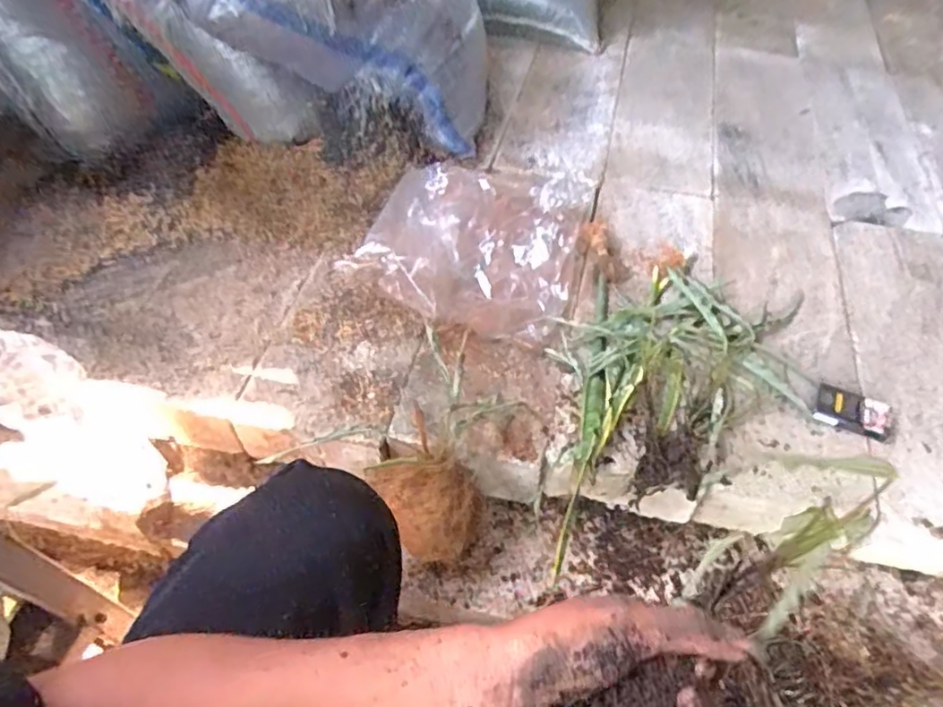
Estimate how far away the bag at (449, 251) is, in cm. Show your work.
Endpoints: (338, 262), (568, 308)
Actual span ≈ 36.7 cm
Span in the image = √((568 − 338)² + (308 − 262)²) = 235 px
Focal length ≈ 640 px
Distance from the camera = focal length × actual span / span in the image = 640 × 36.7 / 235 = 99.9 cm
